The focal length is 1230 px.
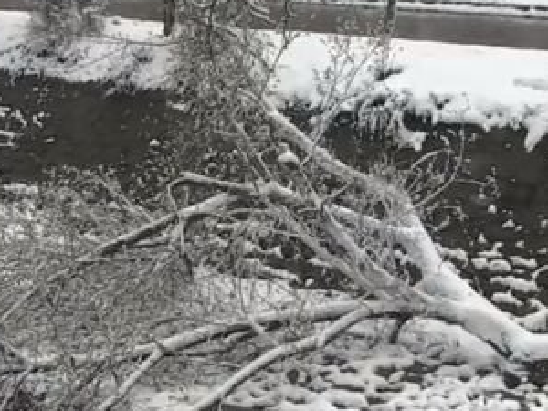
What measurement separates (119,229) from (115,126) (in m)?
4.29

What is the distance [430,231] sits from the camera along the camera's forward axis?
1142 centimetres

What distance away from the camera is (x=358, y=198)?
34.8 ft

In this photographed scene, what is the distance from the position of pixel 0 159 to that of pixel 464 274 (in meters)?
6.46

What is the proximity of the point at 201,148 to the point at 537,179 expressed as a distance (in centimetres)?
335

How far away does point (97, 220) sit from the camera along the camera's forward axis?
9925 millimetres

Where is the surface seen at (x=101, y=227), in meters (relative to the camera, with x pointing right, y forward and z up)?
(-1.40, 9.95, -0.18)

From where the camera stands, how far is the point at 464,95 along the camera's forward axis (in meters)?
11.8

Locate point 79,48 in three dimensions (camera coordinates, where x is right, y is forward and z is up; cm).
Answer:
(-237, 1504, 191)

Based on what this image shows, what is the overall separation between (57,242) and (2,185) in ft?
17.1

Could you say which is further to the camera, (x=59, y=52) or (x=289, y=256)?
(x=59, y=52)

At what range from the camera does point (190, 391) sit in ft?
31.2

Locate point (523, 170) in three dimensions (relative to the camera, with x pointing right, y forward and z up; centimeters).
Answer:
(229, 1126, 32)

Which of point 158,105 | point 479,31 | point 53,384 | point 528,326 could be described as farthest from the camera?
point 479,31

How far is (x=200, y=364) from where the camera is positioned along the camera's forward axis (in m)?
9.61

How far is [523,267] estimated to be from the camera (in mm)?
10947

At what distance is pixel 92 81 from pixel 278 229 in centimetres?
517

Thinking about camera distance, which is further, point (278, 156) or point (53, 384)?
point (278, 156)

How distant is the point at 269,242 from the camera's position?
1126cm

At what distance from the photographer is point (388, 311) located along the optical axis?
32.5 feet

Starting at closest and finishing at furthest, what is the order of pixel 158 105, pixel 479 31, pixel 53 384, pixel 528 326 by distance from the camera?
pixel 53 384 → pixel 528 326 → pixel 158 105 → pixel 479 31

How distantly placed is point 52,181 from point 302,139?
397 cm

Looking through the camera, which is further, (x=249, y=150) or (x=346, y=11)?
(x=346, y=11)
